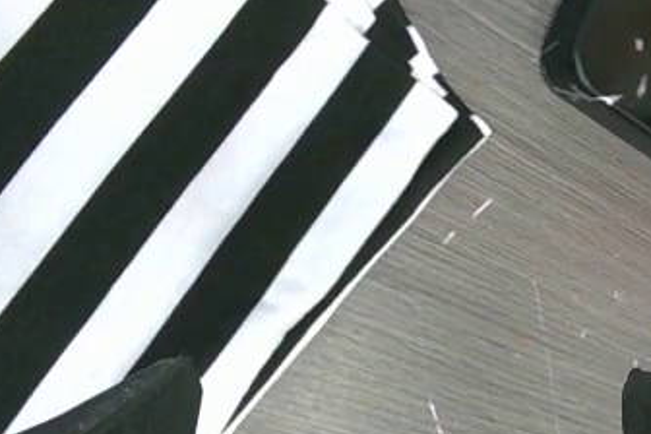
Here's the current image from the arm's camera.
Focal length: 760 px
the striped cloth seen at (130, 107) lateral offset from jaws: left 0.08 meters
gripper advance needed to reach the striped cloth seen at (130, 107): 0.09 meters
